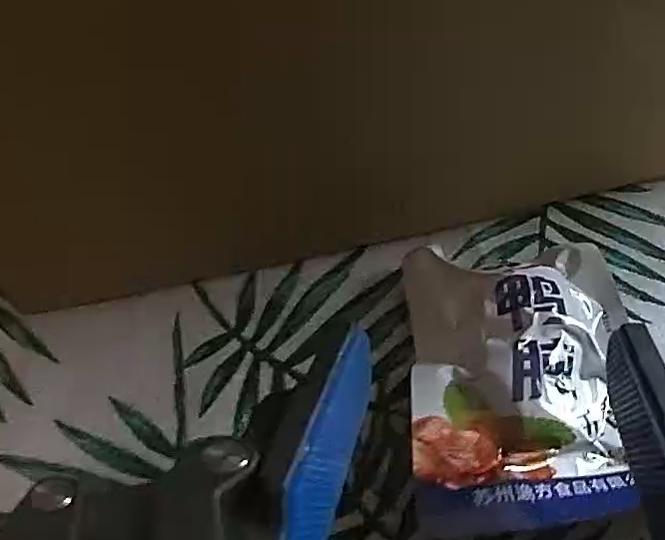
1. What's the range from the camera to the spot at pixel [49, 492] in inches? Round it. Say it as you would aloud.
Three inches
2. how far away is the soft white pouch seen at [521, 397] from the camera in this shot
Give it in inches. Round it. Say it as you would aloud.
Five inches
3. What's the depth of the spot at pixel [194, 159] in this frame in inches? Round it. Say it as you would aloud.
Six inches
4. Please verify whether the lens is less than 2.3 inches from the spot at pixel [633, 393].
No
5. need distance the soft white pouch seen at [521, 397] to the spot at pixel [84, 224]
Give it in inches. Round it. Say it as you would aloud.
Five inches
